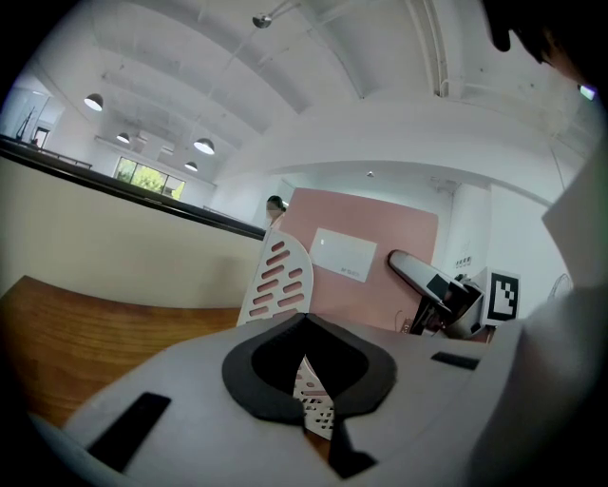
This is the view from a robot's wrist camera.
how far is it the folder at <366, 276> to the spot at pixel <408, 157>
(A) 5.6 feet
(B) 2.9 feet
A
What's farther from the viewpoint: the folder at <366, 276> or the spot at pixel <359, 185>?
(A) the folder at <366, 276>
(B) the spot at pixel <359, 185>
B
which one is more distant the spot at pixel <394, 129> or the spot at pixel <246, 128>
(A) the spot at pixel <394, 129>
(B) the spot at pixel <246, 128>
B
